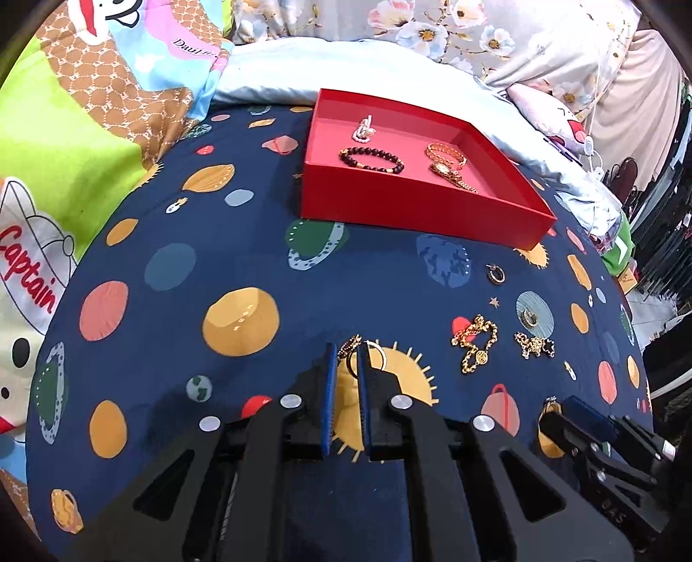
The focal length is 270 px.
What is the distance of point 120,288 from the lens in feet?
0.445

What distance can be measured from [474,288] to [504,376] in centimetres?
7.3

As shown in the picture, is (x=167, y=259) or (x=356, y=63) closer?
(x=167, y=259)

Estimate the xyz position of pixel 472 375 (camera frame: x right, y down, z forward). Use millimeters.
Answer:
(81, 60, 149)

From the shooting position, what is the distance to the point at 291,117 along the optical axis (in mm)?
325

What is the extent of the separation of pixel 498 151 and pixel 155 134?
0.436 meters

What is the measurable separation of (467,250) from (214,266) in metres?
0.199

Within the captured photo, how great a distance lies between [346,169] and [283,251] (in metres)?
0.069

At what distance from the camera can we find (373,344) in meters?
0.151

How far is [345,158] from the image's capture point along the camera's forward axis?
25.8cm

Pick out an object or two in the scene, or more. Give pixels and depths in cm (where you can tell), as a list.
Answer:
- gold bracelet [446, 156]
- dark beaded bracelet [373, 159]
- red tray [414, 206]: 19.0 cm
- thin gold ring [376, 355]

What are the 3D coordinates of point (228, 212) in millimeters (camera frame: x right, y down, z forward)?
(-94, -54, 193)

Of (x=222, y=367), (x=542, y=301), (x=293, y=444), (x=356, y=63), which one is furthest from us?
(x=356, y=63)

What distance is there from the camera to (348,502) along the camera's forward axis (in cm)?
9.7

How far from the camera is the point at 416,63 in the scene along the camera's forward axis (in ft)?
2.480

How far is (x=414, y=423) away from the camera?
6.4 cm

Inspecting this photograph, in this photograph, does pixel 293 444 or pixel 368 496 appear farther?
pixel 368 496

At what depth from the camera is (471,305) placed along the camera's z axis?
0.596ft
